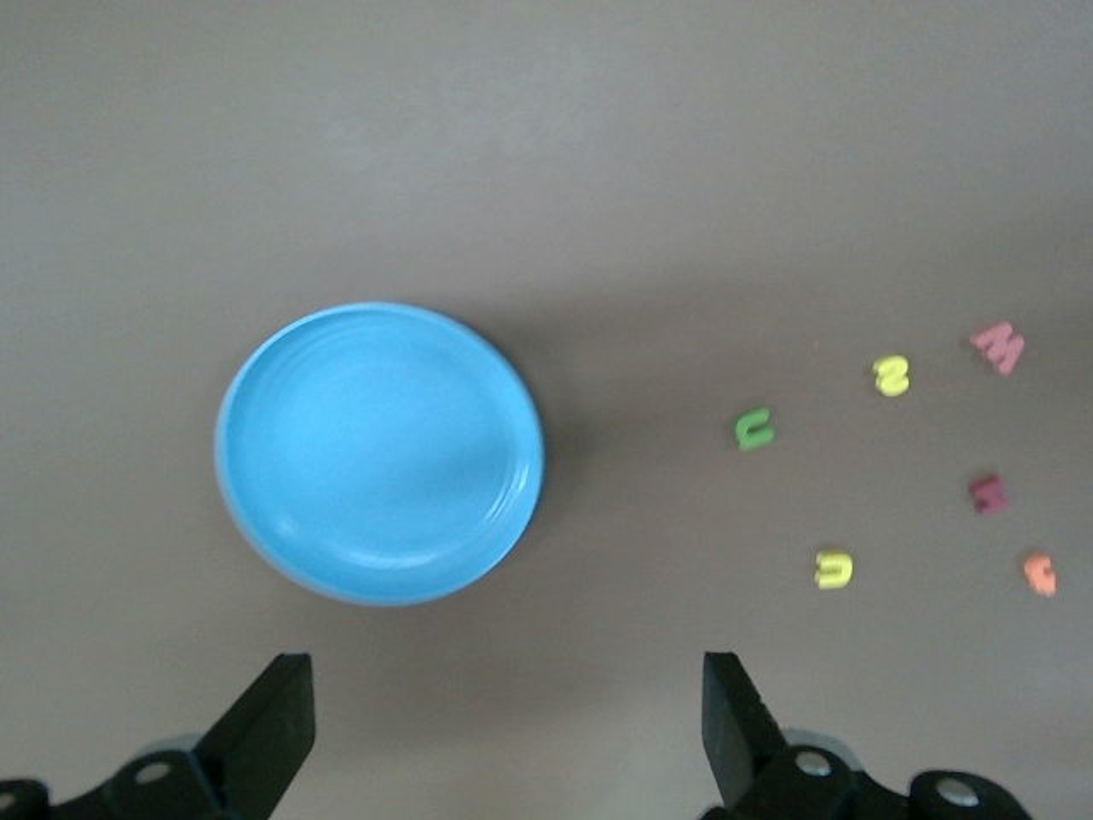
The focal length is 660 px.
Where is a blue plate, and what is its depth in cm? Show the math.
Position in the image: (381, 434)
Endpoints: (216, 453), (542, 453)
Size in the image = 542 - 216 = 326 px
Real size ≈ 19.8 cm
Distance = focal length · real size / size in the image = 660 · 19.8 / 326 = 40.1 cm
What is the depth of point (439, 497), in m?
0.438
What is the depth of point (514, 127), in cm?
38.2
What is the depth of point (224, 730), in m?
0.116
